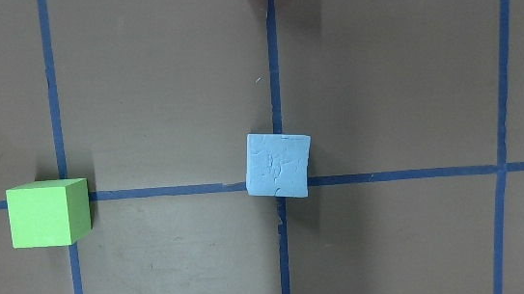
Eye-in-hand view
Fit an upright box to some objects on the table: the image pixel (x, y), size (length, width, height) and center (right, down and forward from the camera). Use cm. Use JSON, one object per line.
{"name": "green cube", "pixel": [53, 213], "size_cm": [6.4, 6.3, 6.3], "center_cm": [-21.7, 6.4, 45.1]}

